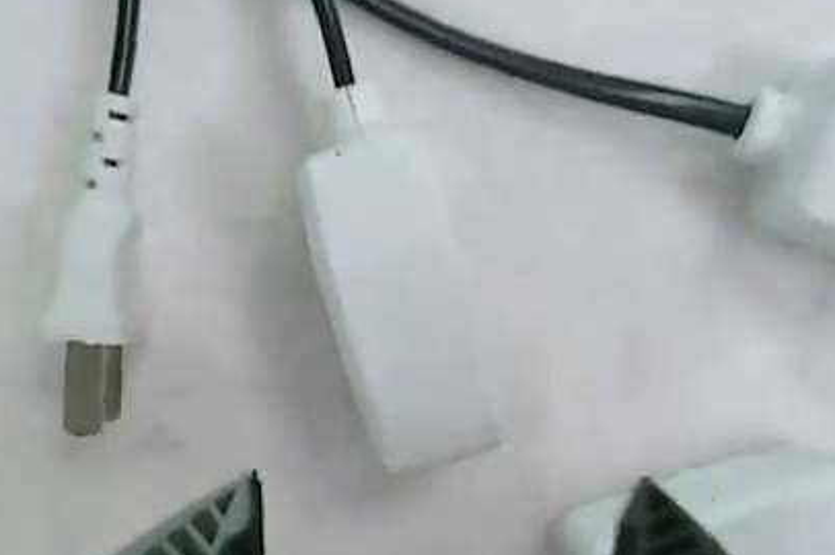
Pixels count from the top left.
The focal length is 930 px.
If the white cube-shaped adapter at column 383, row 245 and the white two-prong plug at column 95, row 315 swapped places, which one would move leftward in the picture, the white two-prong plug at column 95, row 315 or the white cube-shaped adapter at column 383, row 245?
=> the white cube-shaped adapter
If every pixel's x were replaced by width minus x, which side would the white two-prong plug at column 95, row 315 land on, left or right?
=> right
